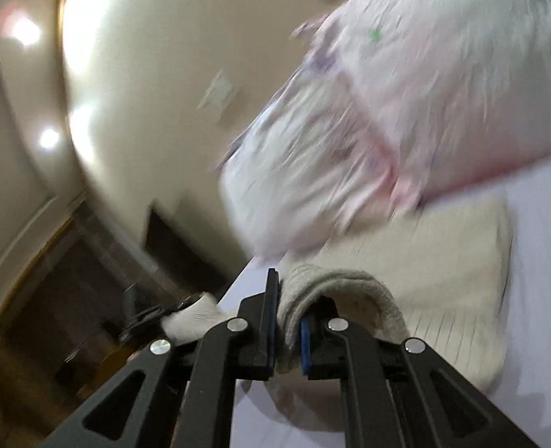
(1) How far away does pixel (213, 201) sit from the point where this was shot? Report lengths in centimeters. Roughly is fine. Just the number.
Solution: 107
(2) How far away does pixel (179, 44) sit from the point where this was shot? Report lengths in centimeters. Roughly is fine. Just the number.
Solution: 61
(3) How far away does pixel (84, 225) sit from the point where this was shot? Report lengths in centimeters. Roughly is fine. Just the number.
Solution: 269
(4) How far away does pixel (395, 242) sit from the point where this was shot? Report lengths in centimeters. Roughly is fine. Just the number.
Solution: 35
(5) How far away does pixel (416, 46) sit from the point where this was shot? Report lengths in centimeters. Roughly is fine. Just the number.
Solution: 22
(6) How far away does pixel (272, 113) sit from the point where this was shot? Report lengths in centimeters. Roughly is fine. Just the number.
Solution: 48
